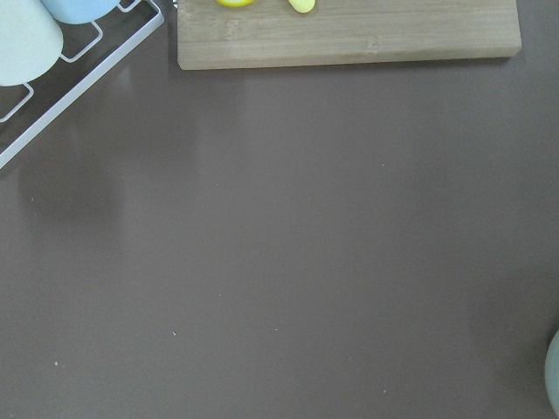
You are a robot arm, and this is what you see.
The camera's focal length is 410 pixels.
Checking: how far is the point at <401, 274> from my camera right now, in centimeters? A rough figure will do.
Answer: 37 centimeters
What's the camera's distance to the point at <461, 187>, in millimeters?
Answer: 382 millimeters
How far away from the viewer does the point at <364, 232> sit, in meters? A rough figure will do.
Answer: 0.38 meters
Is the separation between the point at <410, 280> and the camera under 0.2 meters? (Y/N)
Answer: N
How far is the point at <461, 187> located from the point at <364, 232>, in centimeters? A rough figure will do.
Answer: 10 centimeters
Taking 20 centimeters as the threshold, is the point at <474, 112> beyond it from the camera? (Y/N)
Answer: Y
